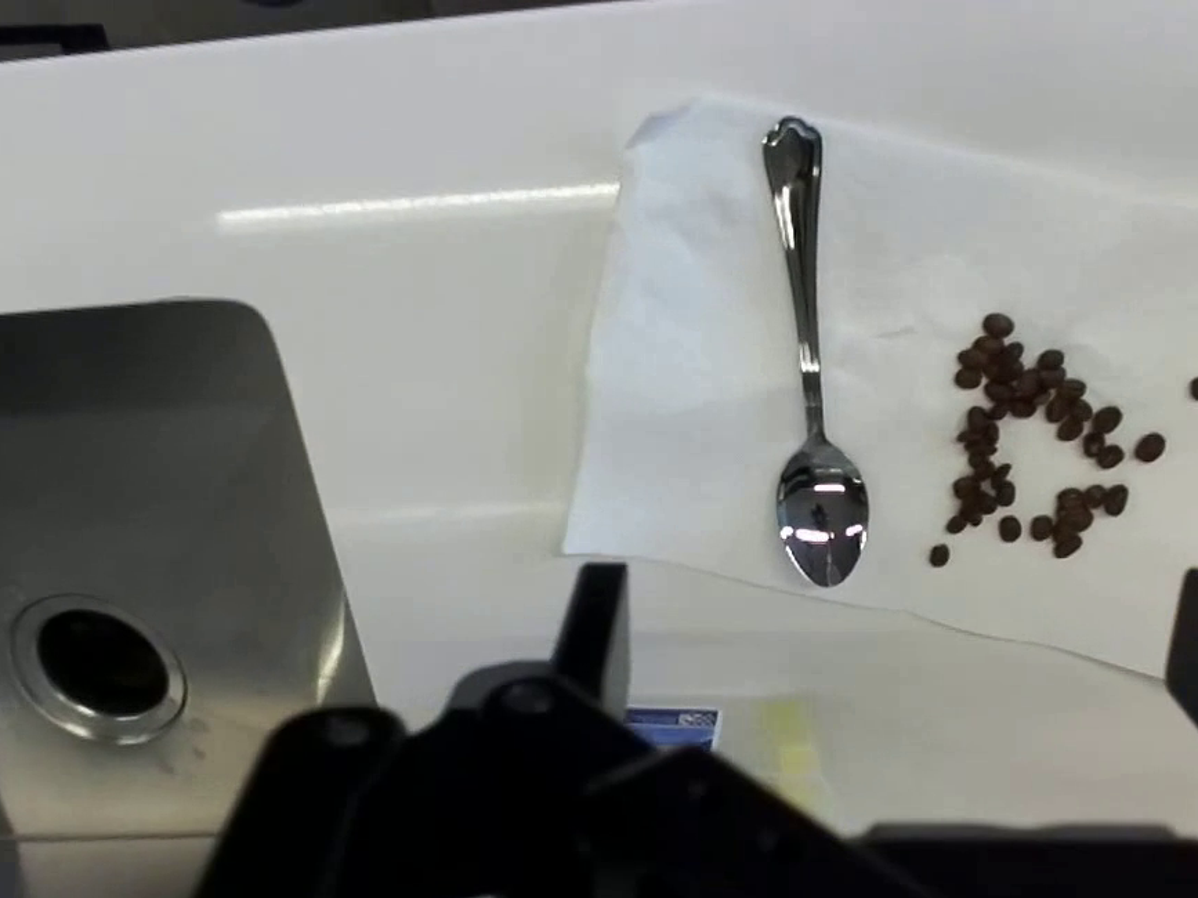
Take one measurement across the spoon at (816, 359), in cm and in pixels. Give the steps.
Real size ≈ 16.7 cm
Opposite edges: (808, 125), (825, 586)
Size in the image = √((825 - 808)² + (586 - 125)²) = 461 px
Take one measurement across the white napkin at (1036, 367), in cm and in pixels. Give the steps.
Real size ≈ 18.1 cm
Opposite edges: (1002, 636), (1061, 172)
Size in the image = √((1061 - 1002)² + (636 - 172)²) = 468 px
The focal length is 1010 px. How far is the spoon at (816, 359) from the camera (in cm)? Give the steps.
Distance = focal length · real size / size in the image = 1010 · 16.7 / 461 = 36.6 cm
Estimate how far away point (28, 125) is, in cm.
35.5
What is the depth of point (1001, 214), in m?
0.34
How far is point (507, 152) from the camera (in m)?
0.34
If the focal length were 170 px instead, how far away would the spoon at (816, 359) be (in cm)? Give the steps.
Distance = focal length · real size / size in the image = 170 · 16.7 / 461 = 6.2 cm
